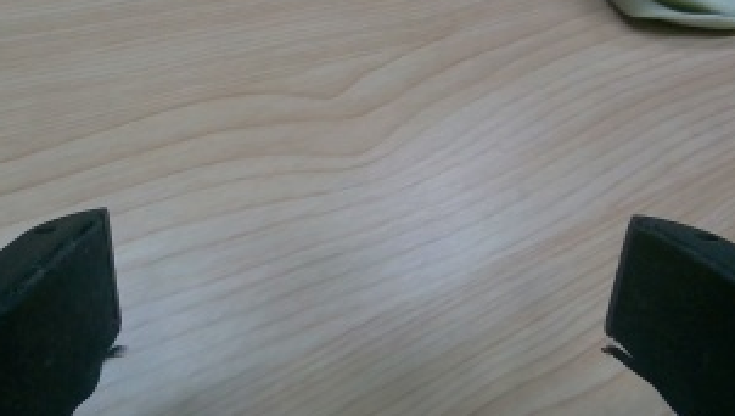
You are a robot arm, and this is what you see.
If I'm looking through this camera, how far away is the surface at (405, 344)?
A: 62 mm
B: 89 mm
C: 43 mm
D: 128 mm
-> D
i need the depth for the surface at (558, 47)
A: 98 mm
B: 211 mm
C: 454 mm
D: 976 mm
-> B
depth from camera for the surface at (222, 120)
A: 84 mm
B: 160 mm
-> B
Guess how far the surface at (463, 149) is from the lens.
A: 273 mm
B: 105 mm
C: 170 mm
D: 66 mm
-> C
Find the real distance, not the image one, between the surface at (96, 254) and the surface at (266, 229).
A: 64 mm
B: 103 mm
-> A
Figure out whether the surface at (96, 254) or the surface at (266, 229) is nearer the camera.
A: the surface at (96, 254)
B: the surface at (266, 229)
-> A
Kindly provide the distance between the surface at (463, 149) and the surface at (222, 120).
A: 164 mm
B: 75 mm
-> B
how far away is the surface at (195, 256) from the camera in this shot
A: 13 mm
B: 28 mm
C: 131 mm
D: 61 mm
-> C
